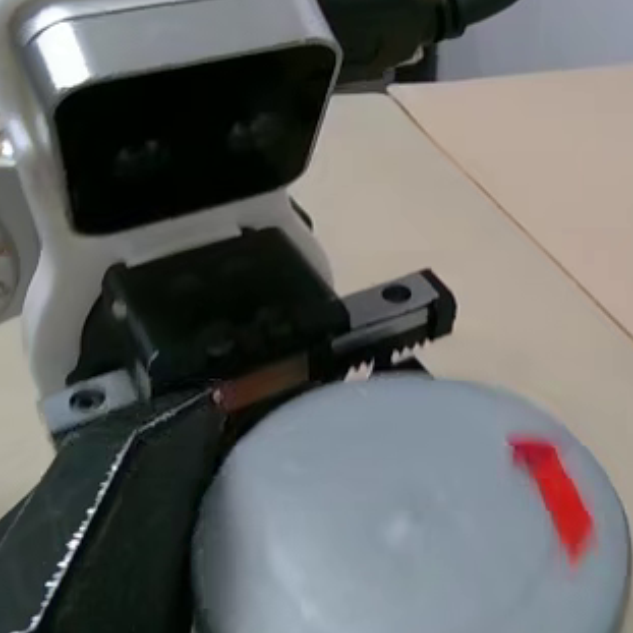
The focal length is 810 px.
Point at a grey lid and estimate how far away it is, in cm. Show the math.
Location: (387, 583)
Edge pixels: (194, 544), (628, 578)
Size in pixels = √((628 − 194)² + (578 − 544)²) = 435 px
Actual size ≈ 4.5 cm
Depth = focal length × actual size / size in pixels = 810 × 4.5 / 435 = 8.4 cm
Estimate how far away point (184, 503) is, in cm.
8.0
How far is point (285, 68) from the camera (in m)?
0.112
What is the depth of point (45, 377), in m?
0.156
